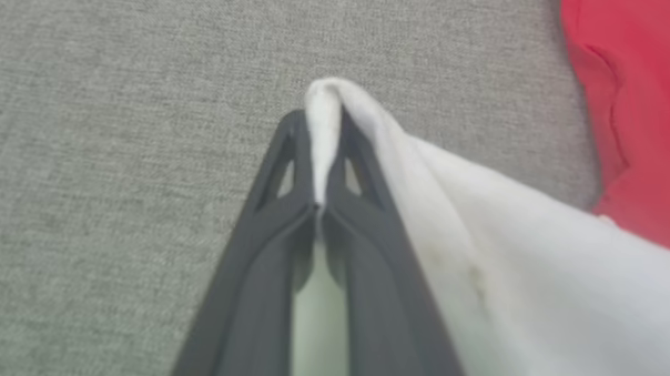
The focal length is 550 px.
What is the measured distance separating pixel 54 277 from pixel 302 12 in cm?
10.3

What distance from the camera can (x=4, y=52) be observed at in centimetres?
15.2

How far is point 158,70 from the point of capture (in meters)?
0.15

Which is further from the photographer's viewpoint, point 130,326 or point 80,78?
point 80,78

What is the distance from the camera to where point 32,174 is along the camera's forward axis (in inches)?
5.37

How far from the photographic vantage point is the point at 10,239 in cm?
12.9

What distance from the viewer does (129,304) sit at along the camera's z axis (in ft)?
0.41

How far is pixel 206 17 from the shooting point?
16.6cm

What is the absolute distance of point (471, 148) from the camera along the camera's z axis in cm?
15.3

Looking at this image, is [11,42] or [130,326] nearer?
[130,326]

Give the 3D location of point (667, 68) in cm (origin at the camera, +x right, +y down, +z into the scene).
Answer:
(11.0, -3.9, 17.4)

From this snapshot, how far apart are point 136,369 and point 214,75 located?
0.08 metres

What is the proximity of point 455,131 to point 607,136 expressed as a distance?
4.4 cm

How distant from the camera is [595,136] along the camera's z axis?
0.518ft

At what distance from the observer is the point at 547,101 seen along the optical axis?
0.540 ft

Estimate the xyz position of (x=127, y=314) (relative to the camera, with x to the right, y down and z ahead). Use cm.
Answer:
(-4.6, 2.7, 12.6)

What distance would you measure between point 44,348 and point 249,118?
7.1cm

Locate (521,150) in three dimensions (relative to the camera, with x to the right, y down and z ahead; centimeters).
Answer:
(5.3, -1.1, 15.5)

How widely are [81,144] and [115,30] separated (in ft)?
0.13

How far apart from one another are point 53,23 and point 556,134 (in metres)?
0.15
